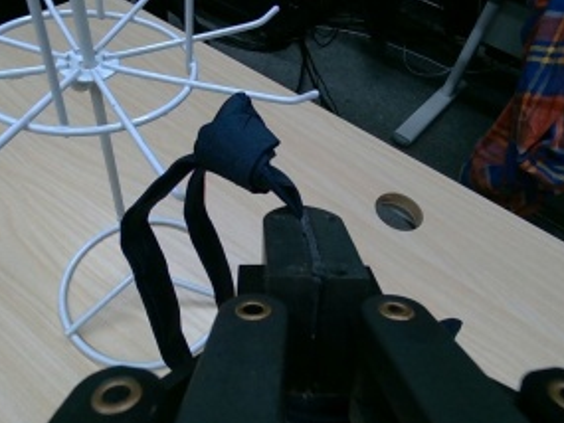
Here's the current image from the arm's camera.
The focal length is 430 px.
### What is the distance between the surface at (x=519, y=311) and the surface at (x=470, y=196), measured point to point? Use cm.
13.4

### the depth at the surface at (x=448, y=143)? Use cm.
154.1

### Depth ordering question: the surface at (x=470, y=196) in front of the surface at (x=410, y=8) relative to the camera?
Yes

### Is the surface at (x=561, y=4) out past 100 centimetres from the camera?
No

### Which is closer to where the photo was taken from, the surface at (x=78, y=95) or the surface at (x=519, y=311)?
surface at (x=519, y=311)

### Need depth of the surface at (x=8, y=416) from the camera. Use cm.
27.6

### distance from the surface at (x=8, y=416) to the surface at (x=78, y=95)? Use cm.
34.3

